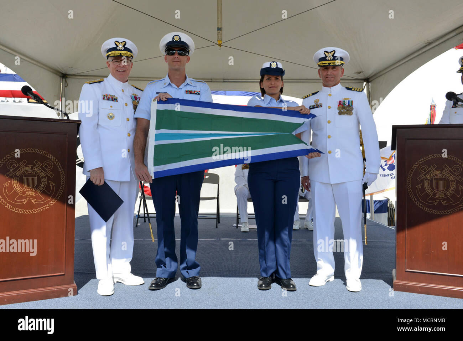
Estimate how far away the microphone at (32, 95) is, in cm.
276.0
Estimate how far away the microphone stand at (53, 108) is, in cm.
275.4
